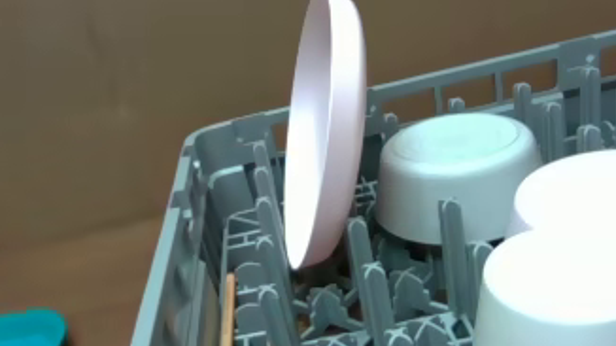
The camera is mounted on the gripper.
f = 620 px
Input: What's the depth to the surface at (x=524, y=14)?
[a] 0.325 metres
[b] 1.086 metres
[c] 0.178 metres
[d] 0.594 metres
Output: [d] 0.594 metres
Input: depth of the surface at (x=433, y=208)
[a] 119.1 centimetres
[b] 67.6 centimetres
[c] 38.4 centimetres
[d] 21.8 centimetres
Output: [c] 38.4 centimetres
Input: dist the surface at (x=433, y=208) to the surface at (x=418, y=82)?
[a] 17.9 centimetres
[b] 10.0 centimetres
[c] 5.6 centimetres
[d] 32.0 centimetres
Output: [a] 17.9 centimetres
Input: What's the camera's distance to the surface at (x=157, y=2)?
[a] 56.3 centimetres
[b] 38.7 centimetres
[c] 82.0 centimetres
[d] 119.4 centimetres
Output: [a] 56.3 centimetres
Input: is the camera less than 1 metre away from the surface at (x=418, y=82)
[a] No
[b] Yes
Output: [b] Yes
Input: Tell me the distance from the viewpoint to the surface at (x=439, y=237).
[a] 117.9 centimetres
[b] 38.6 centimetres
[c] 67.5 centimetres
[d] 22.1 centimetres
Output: [b] 38.6 centimetres
